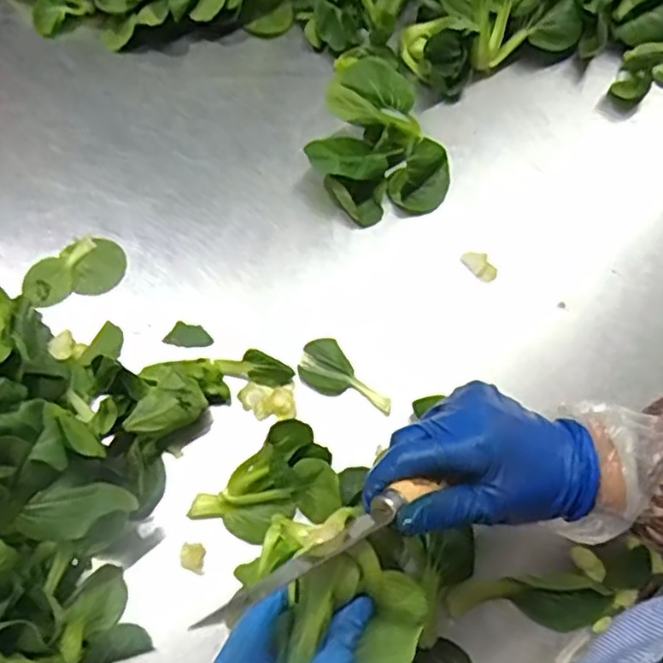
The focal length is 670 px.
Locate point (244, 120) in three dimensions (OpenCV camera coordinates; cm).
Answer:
(-7.8, -18.9, 60.0)

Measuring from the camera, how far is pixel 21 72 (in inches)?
24.12

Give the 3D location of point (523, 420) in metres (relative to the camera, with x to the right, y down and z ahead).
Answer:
(0.108, 0.050, 0.379)

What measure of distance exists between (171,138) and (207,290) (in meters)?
0.155

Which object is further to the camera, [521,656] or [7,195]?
[7,195]

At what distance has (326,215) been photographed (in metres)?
0.556

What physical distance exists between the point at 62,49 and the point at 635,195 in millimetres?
531

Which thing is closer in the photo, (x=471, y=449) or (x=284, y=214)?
(x=471, y=449)

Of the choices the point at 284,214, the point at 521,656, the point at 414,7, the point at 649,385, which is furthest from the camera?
the point at 414,7

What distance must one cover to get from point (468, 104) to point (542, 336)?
0.746 feet

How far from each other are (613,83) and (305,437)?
0.438 metres

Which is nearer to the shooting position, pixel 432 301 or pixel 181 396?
pixel 181 396

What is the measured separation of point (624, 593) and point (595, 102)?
42.4cm

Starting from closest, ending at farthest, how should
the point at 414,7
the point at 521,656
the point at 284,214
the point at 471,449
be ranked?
1. the point at 471,449
2. the point at 521,656
3. the point at 284,214
4. the point at 414,7

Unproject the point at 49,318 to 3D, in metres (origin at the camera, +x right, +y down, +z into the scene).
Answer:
(-0.216, -0.010, 0.515)

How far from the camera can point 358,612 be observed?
32.3cm

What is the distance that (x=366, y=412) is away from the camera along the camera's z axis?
500 millimetres

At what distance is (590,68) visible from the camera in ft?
2.039

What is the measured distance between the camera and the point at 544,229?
55.6cm

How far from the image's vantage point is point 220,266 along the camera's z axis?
53.7 cm

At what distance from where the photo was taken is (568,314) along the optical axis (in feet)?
1.721

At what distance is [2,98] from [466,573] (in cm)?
55.7

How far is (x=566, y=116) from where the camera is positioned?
607 mm
